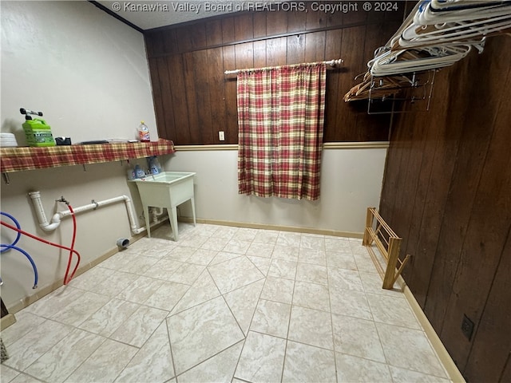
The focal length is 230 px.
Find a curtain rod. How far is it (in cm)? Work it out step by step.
Pixel: (327, 63)
Edges: (223, 73), (343, 61)
Span in the image = √((343 - 223)² + (73 - 61)²) = 121 px
True span ≈ 130.0 cm
Depth = focal length · true span / span in the image = 230 · 130.0 / 121 = 247.1 cm
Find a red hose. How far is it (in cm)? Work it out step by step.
Pixel: (71, 249)
Edges: (66, 284), (70, 205)
Span in the image = √((70 - 66)² + (284 - 205)²) = 79 px
True span ≈ 77.9 cm
Depth = focal length · true span / span in the image = 230 · 77.9 / 79 = 226.8 cm
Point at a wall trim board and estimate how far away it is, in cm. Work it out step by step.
Pixel: (260, 37)
Edges: (148, 54), (382, 23)
Span in the image = √((382 - 148)² + (54 - 23)²) = 236 px
True span ≈ 265.2 cm
Depth = focal length · true span / span in the image = 230 · 265.2 / 236 = 258.5 cm
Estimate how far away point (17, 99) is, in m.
1.979
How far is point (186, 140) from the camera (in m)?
3.329
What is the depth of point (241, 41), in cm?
279.3
